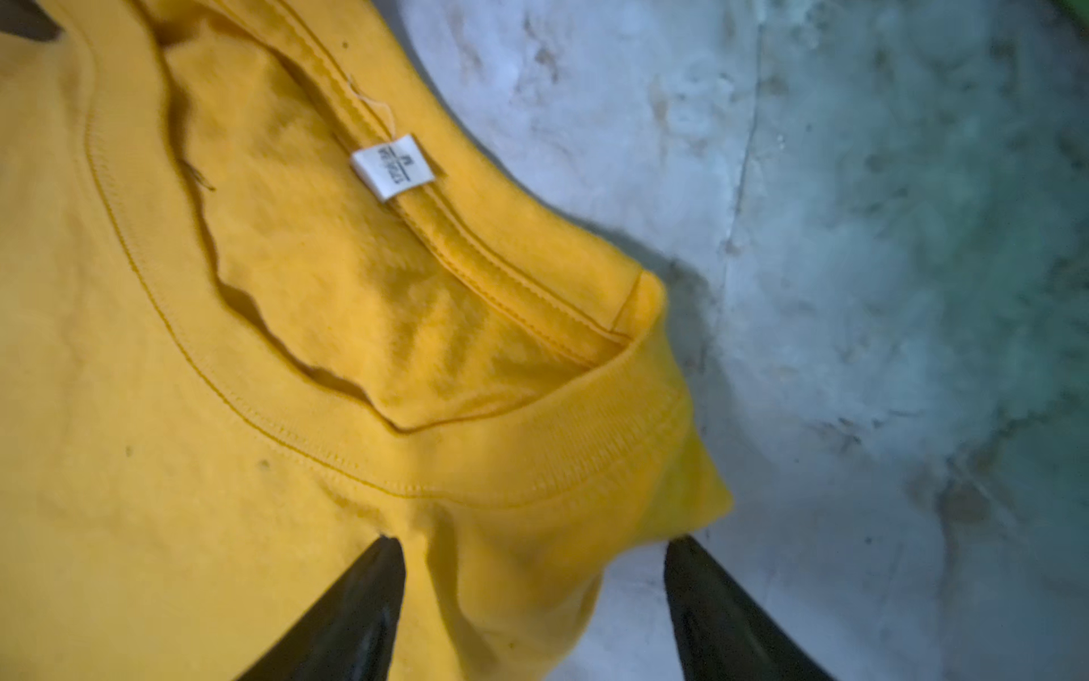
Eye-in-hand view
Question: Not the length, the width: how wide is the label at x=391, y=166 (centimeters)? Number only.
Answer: 1.7

